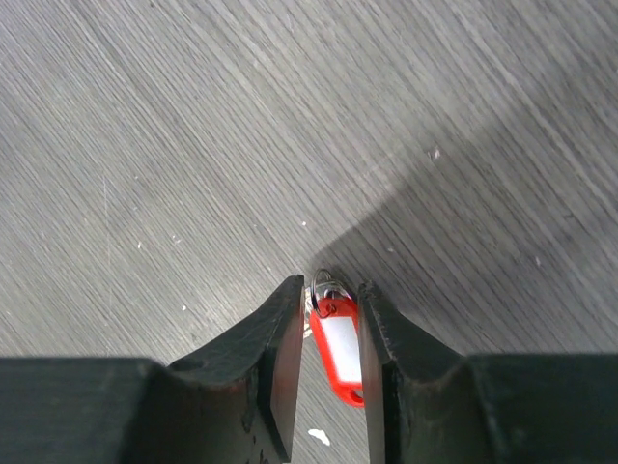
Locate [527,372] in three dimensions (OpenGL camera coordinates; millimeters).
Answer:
(18, -12, -33)

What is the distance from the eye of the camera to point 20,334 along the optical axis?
0.26 m

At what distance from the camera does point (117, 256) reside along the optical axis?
0.20 metres

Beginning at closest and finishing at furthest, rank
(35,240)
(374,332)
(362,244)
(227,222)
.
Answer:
(374,332), (362,244), (227,222), (35,240)

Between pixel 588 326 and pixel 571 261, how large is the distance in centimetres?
2.2

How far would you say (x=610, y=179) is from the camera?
0.11 m

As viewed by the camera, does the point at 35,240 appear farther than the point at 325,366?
Yes

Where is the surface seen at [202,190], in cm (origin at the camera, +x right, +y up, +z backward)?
(-4.2, 1.6, -16.8)

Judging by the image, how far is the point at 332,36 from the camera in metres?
0.13

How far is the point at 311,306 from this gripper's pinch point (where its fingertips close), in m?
0.01

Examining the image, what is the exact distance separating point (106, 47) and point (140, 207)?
2.50 inches

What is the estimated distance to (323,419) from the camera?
0.18 metres

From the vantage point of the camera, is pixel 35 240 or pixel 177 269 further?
pixel 35 240

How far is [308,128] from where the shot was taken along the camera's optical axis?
0.461 ft

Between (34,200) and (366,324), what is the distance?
0.19 m

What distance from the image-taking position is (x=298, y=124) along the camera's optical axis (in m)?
0.14

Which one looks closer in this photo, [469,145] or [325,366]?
[469,145]

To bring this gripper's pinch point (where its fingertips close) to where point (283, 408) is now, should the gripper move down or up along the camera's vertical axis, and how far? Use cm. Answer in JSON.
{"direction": "down", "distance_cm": 2.3}

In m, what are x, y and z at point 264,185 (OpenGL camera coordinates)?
(-0.016, 0.017, -0.155)

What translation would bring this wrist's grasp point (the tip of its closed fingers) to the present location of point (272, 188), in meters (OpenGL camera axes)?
(-0.020, 0.036, -0.005)

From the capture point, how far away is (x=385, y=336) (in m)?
0.09

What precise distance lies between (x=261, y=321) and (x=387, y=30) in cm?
8.9

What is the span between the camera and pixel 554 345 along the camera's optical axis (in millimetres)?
126

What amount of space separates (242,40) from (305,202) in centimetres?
5.8

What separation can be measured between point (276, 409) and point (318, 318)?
67 millimetres

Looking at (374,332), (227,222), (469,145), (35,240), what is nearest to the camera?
(374,332)

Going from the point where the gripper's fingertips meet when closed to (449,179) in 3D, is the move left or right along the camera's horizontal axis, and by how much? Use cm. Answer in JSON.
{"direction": "right", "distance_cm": 3.6}
